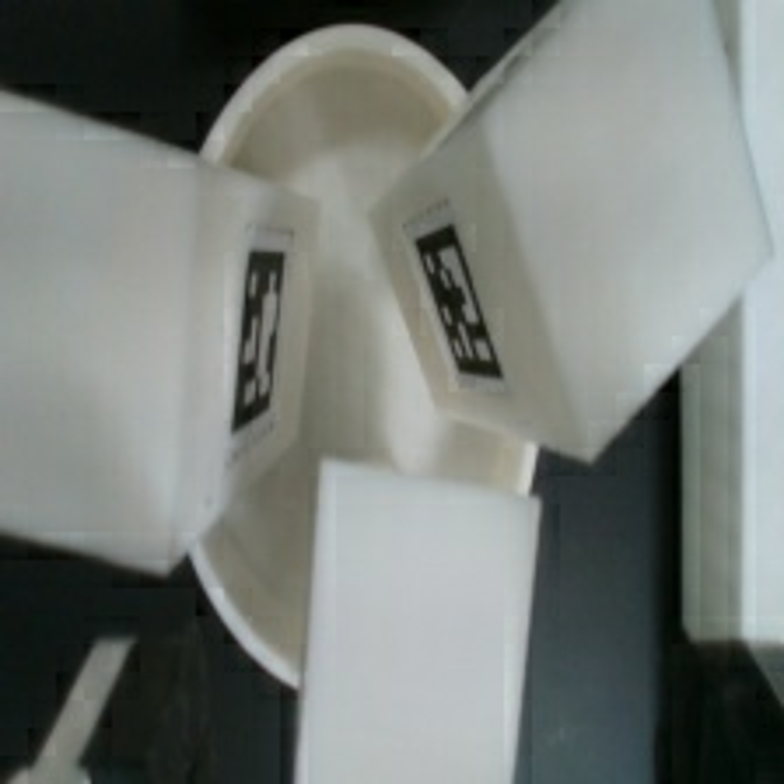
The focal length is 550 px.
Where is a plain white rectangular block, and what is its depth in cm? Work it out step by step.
Pixel: (418, 631)
Edge pixels: (308, 621), (528, 640)
Size in the image = √((528 − 308)² + (640 − 621)²) = 221 px
Actual size ≈ 3.5 cm
Distance = focal length × actual size ÷ size in the image = 550 × 3.5 ÷ 221 = 8.7 cm
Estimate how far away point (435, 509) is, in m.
0.084
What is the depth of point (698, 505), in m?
0.184
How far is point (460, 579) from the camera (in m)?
0.085
